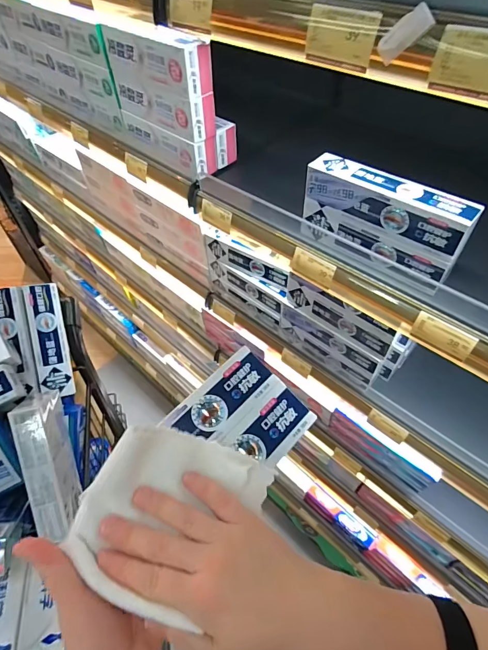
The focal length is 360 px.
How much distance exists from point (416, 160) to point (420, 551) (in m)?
0.909

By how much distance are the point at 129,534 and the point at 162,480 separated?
0.139 feet

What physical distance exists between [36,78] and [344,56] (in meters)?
0.798

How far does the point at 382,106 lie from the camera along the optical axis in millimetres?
658

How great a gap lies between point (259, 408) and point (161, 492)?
108 millimetres

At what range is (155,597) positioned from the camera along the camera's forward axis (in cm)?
24.6

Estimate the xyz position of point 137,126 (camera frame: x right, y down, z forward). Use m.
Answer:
(-0.185, -0.345, 0.631)

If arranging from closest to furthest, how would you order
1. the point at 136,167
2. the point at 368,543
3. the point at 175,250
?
the point at 136,167 < the point at 175,250 < the point at 368,543

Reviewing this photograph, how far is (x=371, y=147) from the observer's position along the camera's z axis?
70.7cm

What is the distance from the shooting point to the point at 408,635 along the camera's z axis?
25.1cm

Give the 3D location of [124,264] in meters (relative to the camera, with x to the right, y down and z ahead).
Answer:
(-0.390, -0.196, 1.185)

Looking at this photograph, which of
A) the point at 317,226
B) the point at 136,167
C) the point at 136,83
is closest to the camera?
the point at 317,226

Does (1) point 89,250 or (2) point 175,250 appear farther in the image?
(1) point 89,250

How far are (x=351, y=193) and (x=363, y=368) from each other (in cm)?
29.7

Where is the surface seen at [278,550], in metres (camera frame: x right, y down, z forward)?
(0.025, 0.166, 0.266)

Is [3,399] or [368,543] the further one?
[368,543]

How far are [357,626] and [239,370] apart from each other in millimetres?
208

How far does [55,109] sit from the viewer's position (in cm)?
81.6

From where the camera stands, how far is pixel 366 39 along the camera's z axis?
0.289m

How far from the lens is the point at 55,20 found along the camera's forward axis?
0.613m

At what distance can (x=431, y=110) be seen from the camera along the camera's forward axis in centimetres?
59.3

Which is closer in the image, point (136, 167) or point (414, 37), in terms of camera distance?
point (414, 37)

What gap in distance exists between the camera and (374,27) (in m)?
0.282
